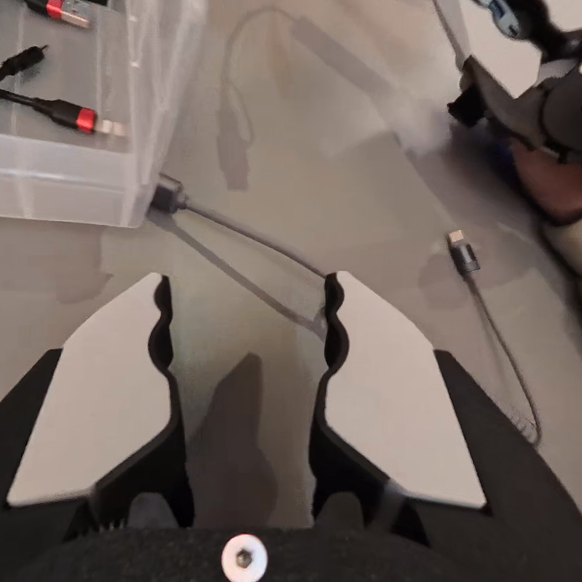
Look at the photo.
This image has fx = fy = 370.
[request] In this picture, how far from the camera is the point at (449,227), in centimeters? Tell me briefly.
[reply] The z-distance from the camera to the point at (449,227) is 27.9 centimeters.
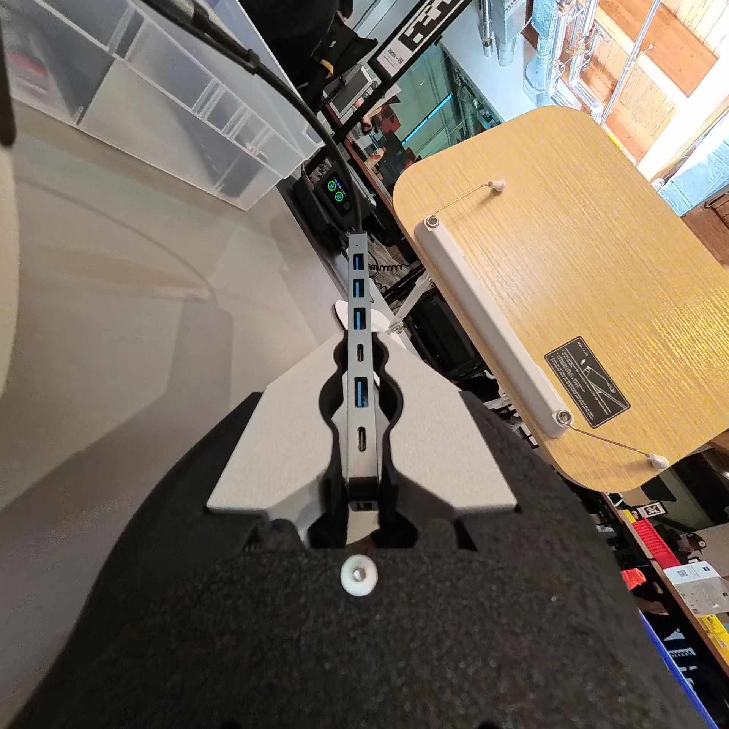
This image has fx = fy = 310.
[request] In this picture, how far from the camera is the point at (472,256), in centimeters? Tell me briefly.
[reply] The z-distance from the camera to the point at (472,256) is 28.0 centimeters.
